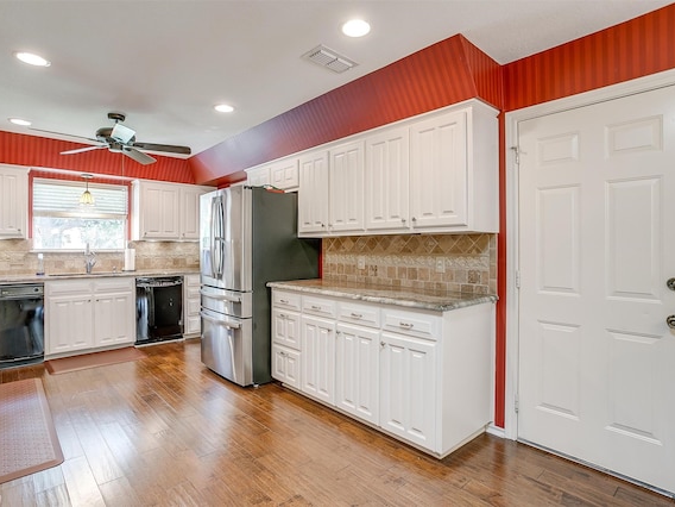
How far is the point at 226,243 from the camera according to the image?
12.5ft

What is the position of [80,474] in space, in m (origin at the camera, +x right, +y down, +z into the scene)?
(-1.52, 1.30, 2.23)

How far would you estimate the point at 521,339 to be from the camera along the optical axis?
2721 millimetres

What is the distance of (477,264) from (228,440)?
220cm

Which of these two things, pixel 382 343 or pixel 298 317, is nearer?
pixel 382 343

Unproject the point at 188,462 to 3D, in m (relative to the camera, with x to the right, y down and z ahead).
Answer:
(-0.94, 1.31, 2.39)

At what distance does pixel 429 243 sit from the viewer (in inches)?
126

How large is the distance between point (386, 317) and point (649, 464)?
5.46 ft

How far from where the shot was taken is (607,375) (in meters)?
2.35

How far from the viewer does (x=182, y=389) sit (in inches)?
143

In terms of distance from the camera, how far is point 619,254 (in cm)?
231

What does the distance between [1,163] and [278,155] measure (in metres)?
3.31

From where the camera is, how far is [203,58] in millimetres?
2767

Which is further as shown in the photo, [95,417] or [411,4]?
[95,417]

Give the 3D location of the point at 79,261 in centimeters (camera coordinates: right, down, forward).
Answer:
(-361, 11, 526)

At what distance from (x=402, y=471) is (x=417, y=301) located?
102 cm

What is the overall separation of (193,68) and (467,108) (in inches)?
80.8

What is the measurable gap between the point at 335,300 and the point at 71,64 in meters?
2.66

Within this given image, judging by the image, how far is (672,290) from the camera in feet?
7.04

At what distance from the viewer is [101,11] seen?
2.17m

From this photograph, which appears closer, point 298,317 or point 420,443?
point 420,443

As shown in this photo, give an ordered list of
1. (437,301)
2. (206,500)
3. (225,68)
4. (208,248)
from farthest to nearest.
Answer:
(208,248) → (225,68) → (437,301) → (206,500)

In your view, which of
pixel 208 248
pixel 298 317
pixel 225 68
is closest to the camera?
pixel 225 68
